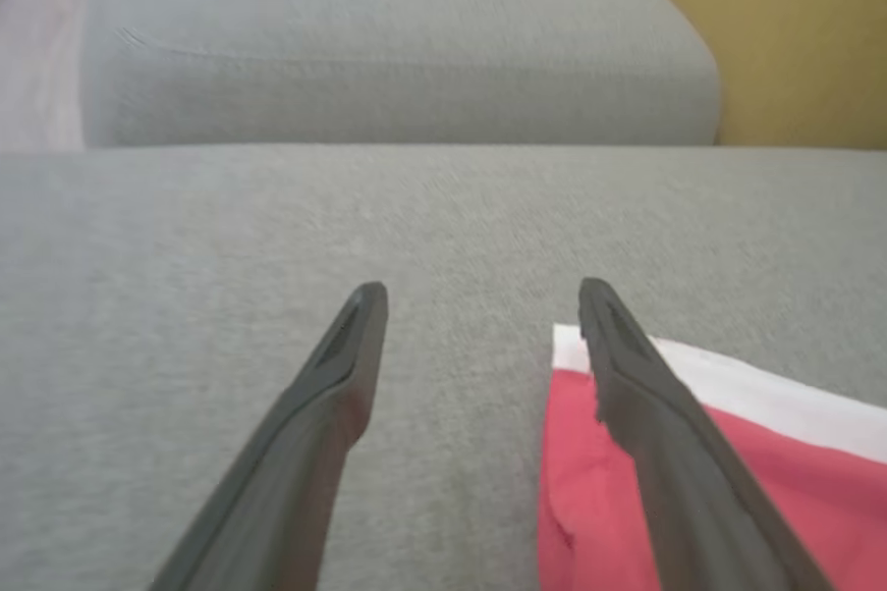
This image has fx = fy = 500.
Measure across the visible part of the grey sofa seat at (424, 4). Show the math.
True span ≈ 50.8 cm
Endpoints: (89, 5), (670, 4)
Span in the image = √((670 − 89)² + (5 − 4)²) = 581 px
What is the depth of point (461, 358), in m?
0.160
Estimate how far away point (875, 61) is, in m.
0.447
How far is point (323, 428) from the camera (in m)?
0.073
